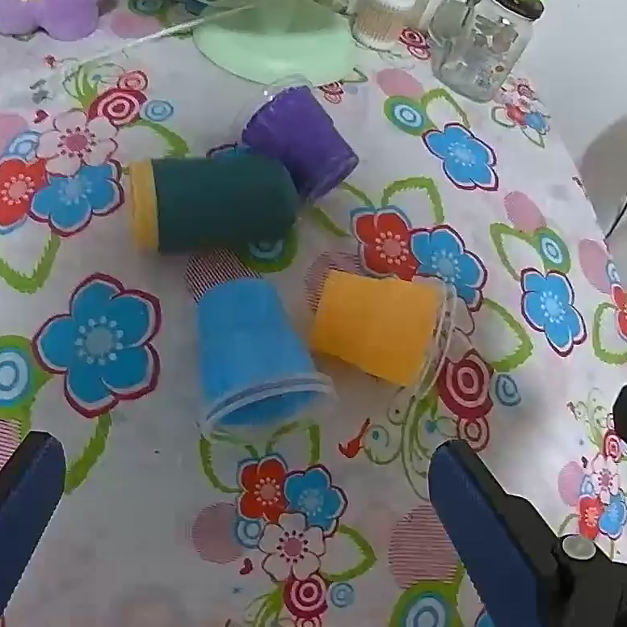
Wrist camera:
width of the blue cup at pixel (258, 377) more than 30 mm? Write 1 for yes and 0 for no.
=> 1
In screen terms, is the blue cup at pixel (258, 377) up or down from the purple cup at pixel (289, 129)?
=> Down.
